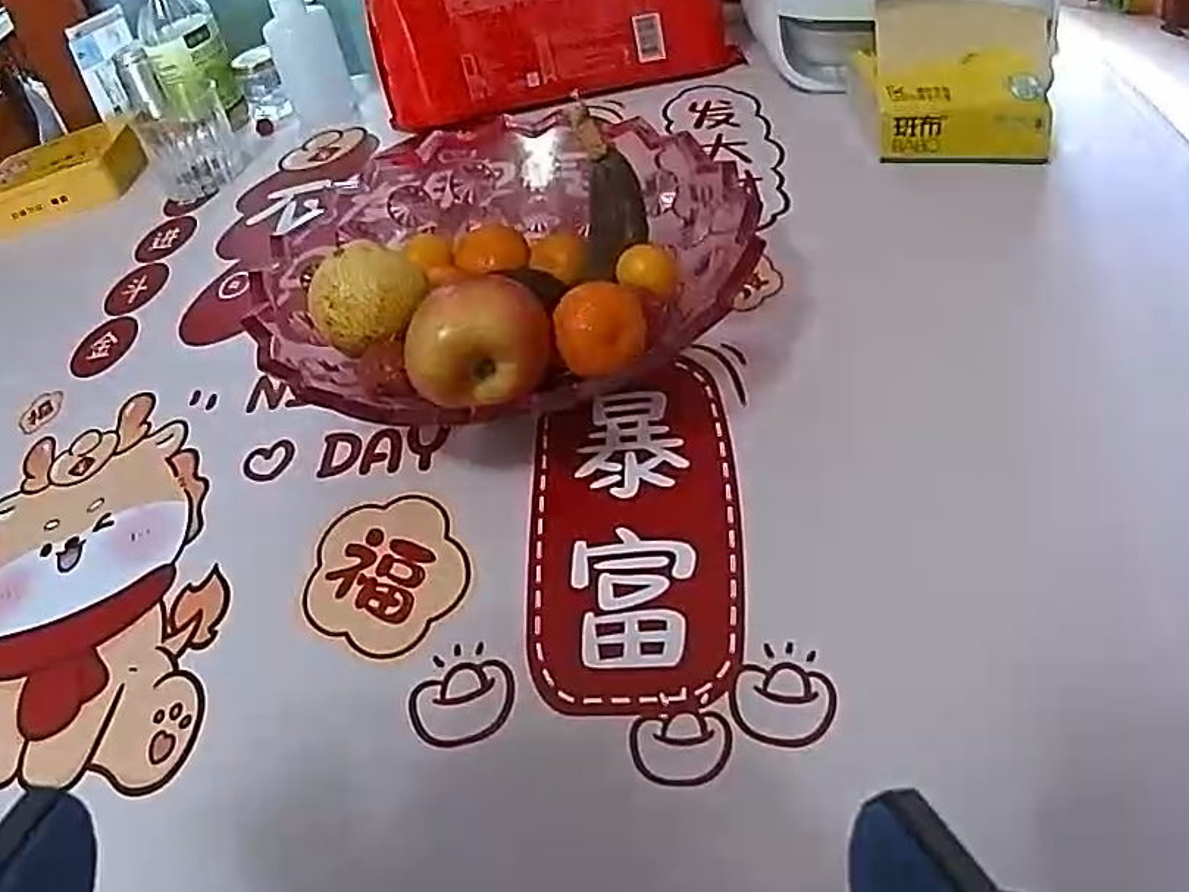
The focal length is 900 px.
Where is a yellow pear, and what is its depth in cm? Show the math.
Pixel: (368, 294)
Opposite edges: (329, 344), (390, 247)
Apparent size = √((390 − 329)² + (344 − 247)²) = 115 px
Actual size ≈ 5.7 cm
Depth = focal length × actual size ÷ apparent size = 900 × 5.7 ÷ 115 = 44.6 cm
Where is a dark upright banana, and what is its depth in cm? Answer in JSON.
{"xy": [618, 199], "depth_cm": 46.0}
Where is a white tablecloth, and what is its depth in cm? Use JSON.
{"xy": [1058, 551], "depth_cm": 34.3}
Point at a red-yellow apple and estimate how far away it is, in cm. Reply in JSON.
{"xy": [478, 356], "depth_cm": 38.7}
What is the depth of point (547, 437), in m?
0.454
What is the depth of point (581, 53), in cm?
64.4
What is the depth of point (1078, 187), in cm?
49.1
